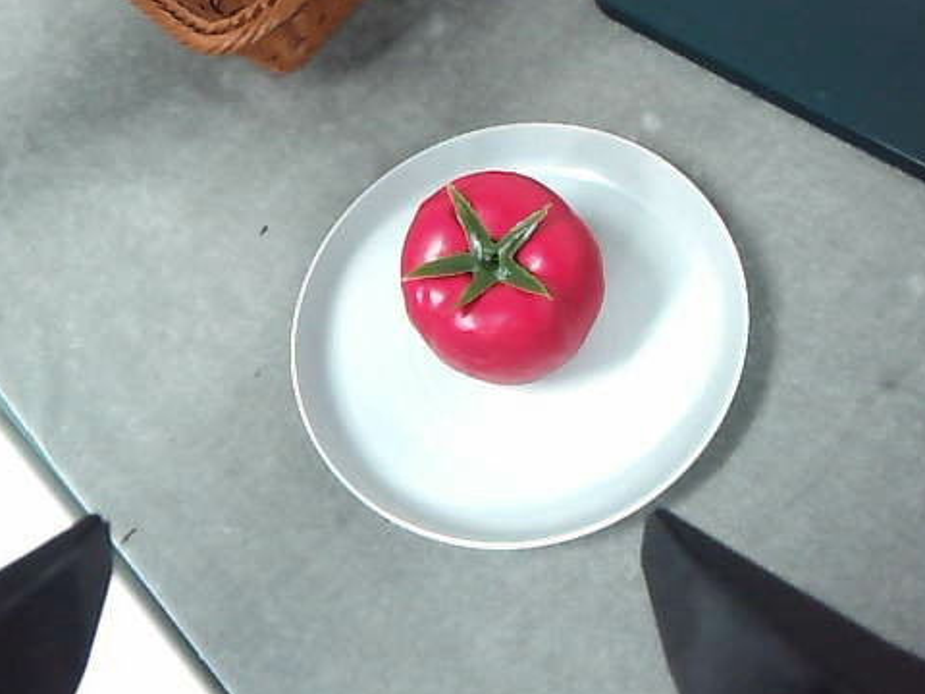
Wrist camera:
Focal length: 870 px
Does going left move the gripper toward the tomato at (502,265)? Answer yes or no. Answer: No
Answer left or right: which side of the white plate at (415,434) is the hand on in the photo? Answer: Left
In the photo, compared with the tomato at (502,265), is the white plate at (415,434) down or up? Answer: Down
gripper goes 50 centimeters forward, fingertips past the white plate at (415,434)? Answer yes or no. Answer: Yes
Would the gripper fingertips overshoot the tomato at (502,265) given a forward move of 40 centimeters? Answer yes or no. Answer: Yes
